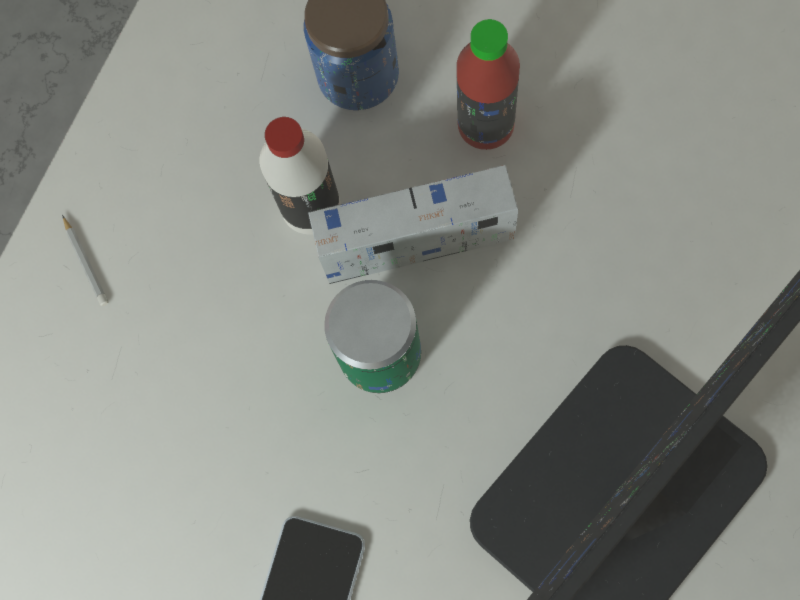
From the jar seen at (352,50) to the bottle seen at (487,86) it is 12.1 centimetres.
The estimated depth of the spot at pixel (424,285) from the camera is 103.1 centimetres.
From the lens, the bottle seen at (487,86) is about 94.4 centimetres away.
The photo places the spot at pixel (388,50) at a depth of 100.5 centimetres.
